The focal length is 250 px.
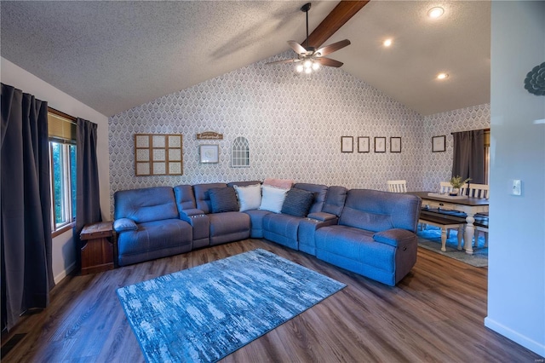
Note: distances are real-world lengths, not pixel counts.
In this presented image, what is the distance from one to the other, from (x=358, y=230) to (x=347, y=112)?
12.3 feet

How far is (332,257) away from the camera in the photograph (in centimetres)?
330

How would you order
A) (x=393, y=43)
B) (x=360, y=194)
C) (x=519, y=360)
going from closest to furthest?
1. (x=519, y=360)
2. (x=360, y=194)
3. (x=393, y=43)

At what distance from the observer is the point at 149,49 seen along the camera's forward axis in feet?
8.88

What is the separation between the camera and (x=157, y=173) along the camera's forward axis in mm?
4707

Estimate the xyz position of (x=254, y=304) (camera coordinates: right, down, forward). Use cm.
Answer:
(-17, 117, 237)

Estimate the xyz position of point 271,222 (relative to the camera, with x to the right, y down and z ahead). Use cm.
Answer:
(-2, 72, 433)

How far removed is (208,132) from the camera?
197 inches

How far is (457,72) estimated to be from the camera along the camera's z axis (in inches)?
186

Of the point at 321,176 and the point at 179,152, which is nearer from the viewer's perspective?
the point at 179,152

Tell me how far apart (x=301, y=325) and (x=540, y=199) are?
6.43 ft

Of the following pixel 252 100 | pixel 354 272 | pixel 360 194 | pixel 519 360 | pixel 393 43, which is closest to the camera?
pixel 519 360

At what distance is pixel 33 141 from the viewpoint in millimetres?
2221

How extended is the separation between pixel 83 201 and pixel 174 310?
89.2 inches

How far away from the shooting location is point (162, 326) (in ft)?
6.65

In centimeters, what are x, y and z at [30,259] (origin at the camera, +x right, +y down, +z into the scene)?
(-213, 69, 220)

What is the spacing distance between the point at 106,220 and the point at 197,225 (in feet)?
5.66

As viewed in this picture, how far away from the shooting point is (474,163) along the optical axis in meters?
5.50

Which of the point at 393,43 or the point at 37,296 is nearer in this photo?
the point at 37,296

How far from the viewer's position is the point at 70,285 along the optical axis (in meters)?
2.78

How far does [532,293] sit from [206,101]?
16.8 ft

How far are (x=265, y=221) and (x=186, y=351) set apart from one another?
9.16 ft

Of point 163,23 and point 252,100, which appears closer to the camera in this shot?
point 163,23
